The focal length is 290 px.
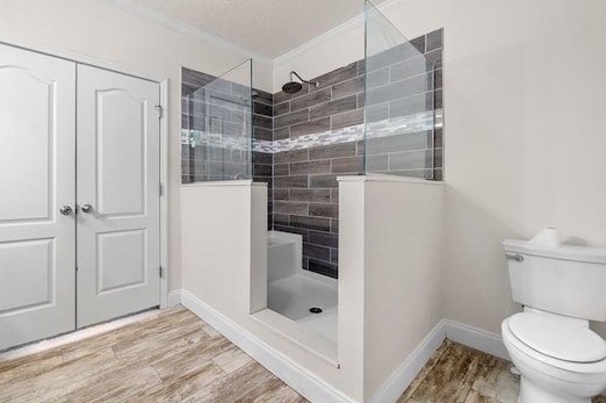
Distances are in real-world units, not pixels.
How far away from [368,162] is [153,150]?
1917 mm

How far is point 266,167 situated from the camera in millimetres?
3390

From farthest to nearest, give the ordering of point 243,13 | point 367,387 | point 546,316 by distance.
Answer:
point 243,13
point 546,316
point 367,387

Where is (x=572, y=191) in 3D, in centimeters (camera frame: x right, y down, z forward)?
(148, -6, 165)

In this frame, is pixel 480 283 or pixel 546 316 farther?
pixel 480 283

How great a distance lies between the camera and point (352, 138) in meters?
2.68

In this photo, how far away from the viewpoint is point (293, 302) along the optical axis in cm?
254

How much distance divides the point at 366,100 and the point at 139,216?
6.66 ft

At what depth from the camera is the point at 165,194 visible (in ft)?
8.09

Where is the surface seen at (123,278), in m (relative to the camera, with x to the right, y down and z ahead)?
(-1.47, 0.62, 2.29)

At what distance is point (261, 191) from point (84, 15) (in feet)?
6.22

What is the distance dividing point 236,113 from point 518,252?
211 centimetres

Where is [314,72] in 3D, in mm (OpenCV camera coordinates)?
(104, -1355, 2926)

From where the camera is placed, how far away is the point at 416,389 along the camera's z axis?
1.62 metres

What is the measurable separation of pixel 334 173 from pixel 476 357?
1.74 m

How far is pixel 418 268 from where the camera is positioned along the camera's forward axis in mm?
1756

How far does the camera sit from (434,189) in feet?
6.34

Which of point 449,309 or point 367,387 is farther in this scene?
point 449,309

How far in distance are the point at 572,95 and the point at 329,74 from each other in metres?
1.84

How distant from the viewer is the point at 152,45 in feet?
7.67

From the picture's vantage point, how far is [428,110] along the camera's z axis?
6.83ft

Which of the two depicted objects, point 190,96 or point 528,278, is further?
point 190,96

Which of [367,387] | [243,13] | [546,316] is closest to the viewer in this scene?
[367,387]
